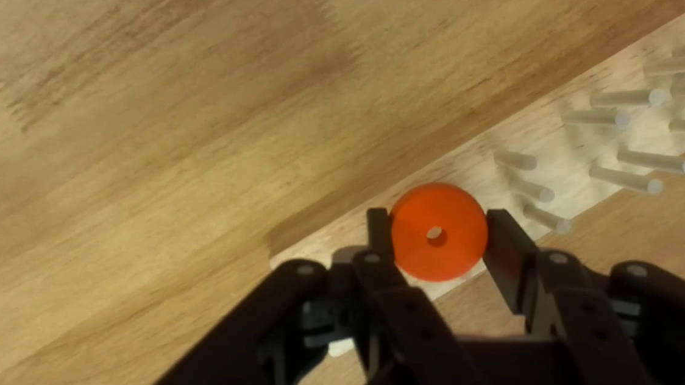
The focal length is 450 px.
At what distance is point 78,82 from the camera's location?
0.606ft

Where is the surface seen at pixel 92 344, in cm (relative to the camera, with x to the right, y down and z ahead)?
(-11.1, 6.7, 20.3)

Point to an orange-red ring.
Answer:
(439,260)

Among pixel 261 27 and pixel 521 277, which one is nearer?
pixel 521 277

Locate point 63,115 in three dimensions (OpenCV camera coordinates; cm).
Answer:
(-11.4, -3.2, 18.6)

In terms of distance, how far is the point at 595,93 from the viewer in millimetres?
187

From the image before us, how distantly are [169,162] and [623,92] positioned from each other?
188mm

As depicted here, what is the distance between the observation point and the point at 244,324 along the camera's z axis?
98 mm

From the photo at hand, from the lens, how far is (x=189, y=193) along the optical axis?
195 millimetres

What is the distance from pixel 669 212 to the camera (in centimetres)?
20.9

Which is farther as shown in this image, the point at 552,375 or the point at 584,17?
the point at 584,17

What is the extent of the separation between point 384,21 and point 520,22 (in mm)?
60

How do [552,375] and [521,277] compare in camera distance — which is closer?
[552,375]

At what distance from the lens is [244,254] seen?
20.0 centimetres

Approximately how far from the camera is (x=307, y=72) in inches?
7.44

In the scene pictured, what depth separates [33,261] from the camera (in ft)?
0.642

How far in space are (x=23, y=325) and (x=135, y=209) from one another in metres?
0.071

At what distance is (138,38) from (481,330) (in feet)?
0.655
